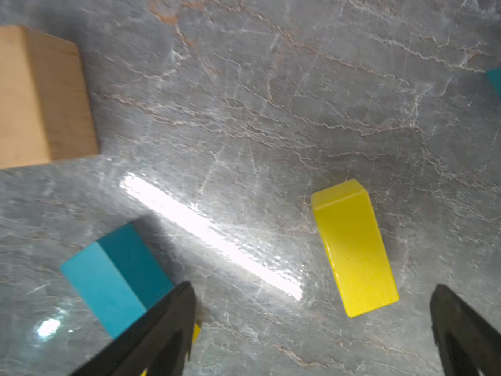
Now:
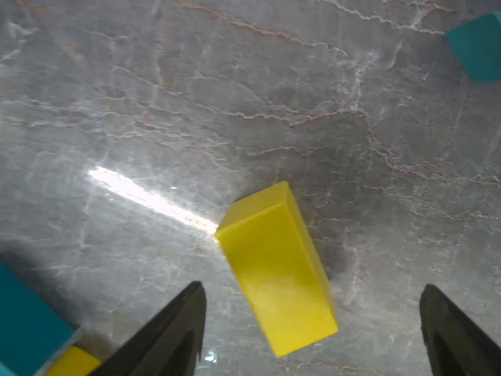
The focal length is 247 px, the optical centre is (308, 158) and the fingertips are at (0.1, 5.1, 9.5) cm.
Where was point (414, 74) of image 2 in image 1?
[461, 101]
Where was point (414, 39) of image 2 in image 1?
[461, 75]
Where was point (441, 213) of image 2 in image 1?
[479, 216]
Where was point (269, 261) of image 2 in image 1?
[350, 235]
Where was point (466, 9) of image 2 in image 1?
out of view
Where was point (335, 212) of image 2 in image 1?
[392, 207]
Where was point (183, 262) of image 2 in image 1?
[267, 239]
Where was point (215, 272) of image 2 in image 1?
[291, 250]
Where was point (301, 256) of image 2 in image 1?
[376, 236]
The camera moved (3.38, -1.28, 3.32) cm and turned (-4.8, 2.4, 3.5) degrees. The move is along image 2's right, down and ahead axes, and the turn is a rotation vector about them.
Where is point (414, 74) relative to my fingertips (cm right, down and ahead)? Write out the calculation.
In image 1: (461, 101)
Lens distortion: small
Without the rotation = (461, 101) rotated by (4.8, -2.4, -3.5) degrees = (446, 71)
Parallax in x = 446 - 414 = 32 px
Pixels from centre = 446 - 308 = 138 px
Depth = (focal length * move right - pixels from centre * move ahead) / parallax = (247 * 3.38 - 138 * 3.32) / 32 = (834.86 - 458.16) / 32 = 376.7 / 32 = 11.8 cm
Right of the camera ~ 5.0 cm
Down from the camera ~ -3.7 cm
From the fingertips = (right, down, depth) - fingertips = (5.0, -3.7, 11.8) - (0.1, 5.1, 9.5) = (4.9, -8.8, 2.3) cm
If I closed now, would that point be between the fingertips? no
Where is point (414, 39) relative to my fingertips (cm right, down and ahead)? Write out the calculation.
In image 1: (461, 75)
Lens distortion: small
Without the rotation = (461, 75) rotated by (4.8, -2.4, -3.5) degrees = (446, 45)
Parallax in x = 446 - 414 = 32 px
Pixels from centre = 446 - 308 = 138 px
Depth = (focal length * move right - pixels from centre * move ahead) / parallax = (247 * 3.38 - 138 * 3.32) / 32 = (834.86 - 458.16) / 32 = 376.7 / 32 = 11.8 cm
Right of the camera ~ 5.0 cm
Down from the camera ~ -5.3 cm
From the fingertips = (right, down, depth) - fingertips = (5.0, -5.3, 11.8) - (0.1, 5.1, 9.5) = (4.9, -10.4, 2.3) cm
If I closed now, would that point be between the fingertips? no
